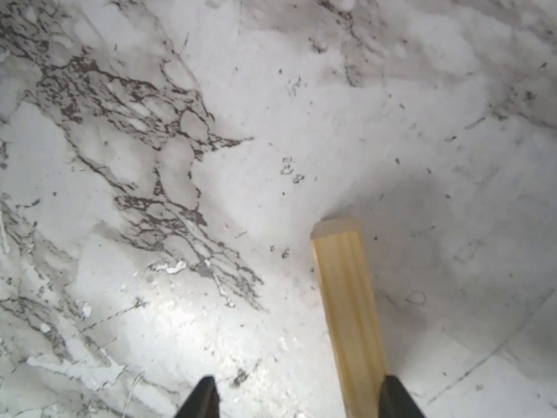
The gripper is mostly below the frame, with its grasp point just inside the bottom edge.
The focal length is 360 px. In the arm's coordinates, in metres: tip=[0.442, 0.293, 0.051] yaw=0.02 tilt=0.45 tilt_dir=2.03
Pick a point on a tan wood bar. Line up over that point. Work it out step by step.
Tan wood bar: pixel (349, 324)
Spot straight below the gripper: (317, 335)
Gap right in the picture ~ 0.013 m
Gap up in the picture ~ 0.016 m
Picture right, in the arm's axes = (cos(yaw), sin(yaw)) = (cos(0.02), sin(0.02)) = (1.000, 0.020)
Picture up, in the arm's axes = (-sin(yaw), cos(yaw)) = (-0.020, 1.000)
Move = gap right * picture right + gap up * picture up = 0.013 * (1.000, 0.020) + 0.016 * (-0.020, 1.000) = (0.013, 0.016) m
Goal = tip + move = (0.442, 0.293) + (0.013, 0.016) = (0.455, 0.309) m
Distance to move = sqrt(0.013**2 + 0.016**2) = 0.021 m
Already lined up (within 0.02 m)? 0.021 >= 0.02, so no
